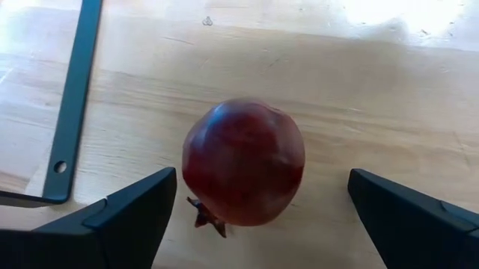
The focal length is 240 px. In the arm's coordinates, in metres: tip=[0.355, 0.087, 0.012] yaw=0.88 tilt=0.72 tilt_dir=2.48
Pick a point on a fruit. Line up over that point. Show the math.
Fruit: at (243, 146)
Going straight down, the gripper lands at: (263, 178)
Offset right in the picture: about -0.008 m
Offset up in the picture: about 0.004 m
Picture right, in the arm's axes = (cos(yaw), sin(yaw)) = (cos(0.88), sin(0.88)) = (0.637, 0.771)
Picture up, in the arm's axes = (-sin(yaw), cos(yaw)) = (-0.771, 0.637)
Move = offset right * picture right + offset up * picture up = -0.008 * (0.637, 0.771) + 0.004 * (-0.771, 0.637) = (-0.008, -0.004) m
New position = tip + move = (0.355, 0.087) + (-0.008, -0.004) = (0.347, 0.083) m
Distance to move = sqrt((-0.008)^2 + (-0.004)^2) = 0.009 m
Already lined up (within 0.02 m)? 0.009 < 0.02, so yes
